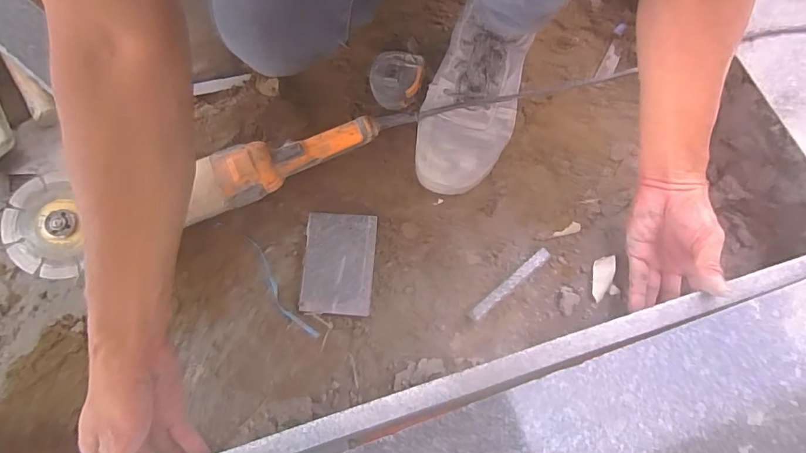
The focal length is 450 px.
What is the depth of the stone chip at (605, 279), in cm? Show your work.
Edge pixels: (601, 257), (599, 302)
Physical span: about 5.2 cm
Span in pixels = sqrt((601 - 599)^2 + (302 - 257)^2) = 45 px
Distance from the camera = focal length * physical span / span in pixels = 450 * 5.2 / 45 = 52.0 cm
